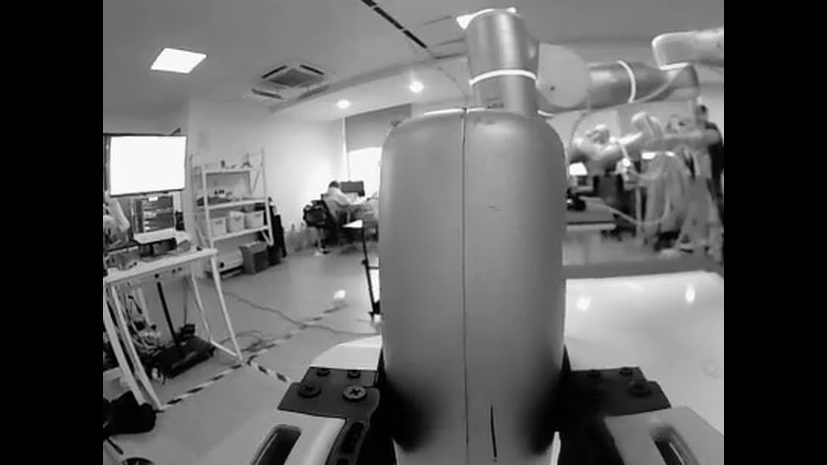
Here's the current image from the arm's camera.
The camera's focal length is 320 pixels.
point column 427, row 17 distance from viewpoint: 2.6 metres.
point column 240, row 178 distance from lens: 4.5 metres.
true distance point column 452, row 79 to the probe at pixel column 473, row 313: 4.8 metres.
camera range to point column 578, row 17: 2.4 metres.
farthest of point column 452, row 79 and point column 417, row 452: Point column 452, row 79.
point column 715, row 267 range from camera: 0.5 metres.
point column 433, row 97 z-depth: 5.1 metres.
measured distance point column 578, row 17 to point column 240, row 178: 5.0 metres.
